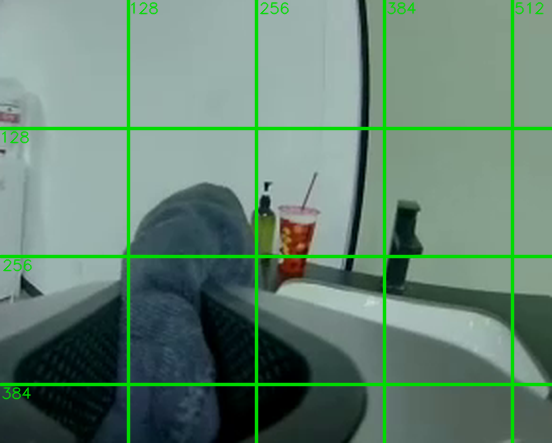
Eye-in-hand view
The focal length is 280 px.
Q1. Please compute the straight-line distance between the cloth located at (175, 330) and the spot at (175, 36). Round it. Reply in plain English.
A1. Straight line: 40 inches.

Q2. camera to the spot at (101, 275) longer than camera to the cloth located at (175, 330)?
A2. yes

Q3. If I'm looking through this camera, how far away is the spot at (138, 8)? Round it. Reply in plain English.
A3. Maybe 32 inches.

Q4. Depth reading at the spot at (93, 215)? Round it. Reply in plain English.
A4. The camera is 41 inches from the spot at (93, 215).

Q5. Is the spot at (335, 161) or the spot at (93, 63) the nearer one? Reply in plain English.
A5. the spot at (335, 161)

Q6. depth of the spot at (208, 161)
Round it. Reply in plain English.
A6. Estimated at 34 inches.

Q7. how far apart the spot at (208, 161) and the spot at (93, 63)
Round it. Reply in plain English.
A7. My estimate is 29 inches.

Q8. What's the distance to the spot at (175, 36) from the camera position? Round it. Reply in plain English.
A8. 32 inches or so.

